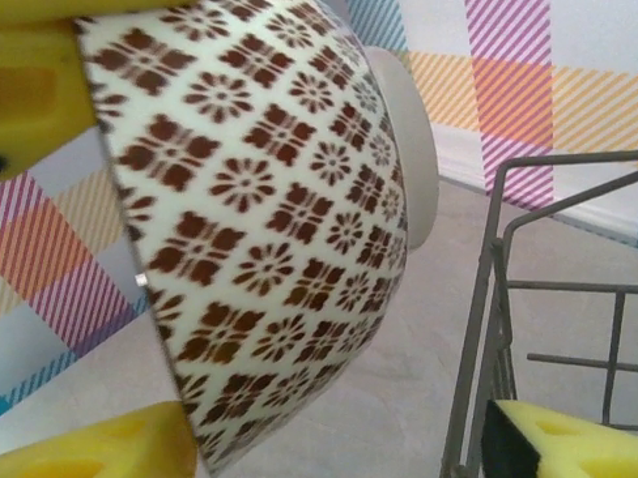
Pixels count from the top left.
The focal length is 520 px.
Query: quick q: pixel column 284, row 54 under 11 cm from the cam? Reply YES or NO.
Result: YES
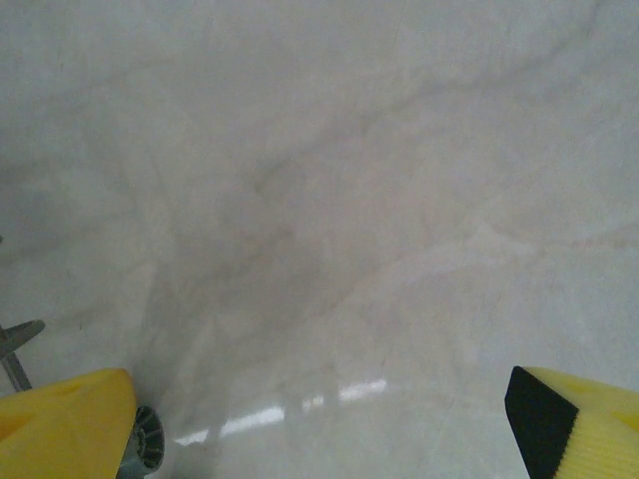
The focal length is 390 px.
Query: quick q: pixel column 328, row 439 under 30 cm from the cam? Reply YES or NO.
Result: YES
